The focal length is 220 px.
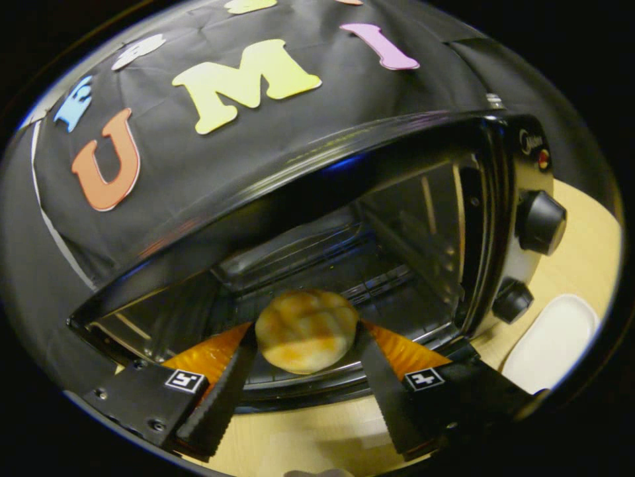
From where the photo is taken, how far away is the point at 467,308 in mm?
120

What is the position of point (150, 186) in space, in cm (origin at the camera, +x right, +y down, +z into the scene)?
(-43.0, -15.9, 40.6)

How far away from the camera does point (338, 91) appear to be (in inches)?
16.53

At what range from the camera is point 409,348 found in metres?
0.096

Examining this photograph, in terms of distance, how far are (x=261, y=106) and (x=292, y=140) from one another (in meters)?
0.136

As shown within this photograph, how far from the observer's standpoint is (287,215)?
2.43 inches

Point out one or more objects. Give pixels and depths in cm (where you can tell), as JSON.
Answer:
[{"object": "white plate", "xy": [550, 341]}, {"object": "black electric oven", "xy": [460, 199]}, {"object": "round golden bun", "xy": [307, 318], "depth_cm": 12.1}]

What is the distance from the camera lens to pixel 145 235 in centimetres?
44.3

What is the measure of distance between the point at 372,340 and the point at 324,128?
51.0cm

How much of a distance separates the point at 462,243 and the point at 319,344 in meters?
0.110

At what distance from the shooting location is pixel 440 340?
145 millimetres

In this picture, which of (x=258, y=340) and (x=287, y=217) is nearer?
(x=287, y=217)

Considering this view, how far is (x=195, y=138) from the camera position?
0.399 m

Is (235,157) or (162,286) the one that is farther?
(235,157)

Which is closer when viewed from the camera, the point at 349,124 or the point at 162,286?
the point at 162,286

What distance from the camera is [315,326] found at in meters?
0.118

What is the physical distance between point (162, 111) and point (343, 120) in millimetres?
488

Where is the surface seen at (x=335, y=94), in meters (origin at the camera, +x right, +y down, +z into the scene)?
(0.055, -0.421, 0.423)
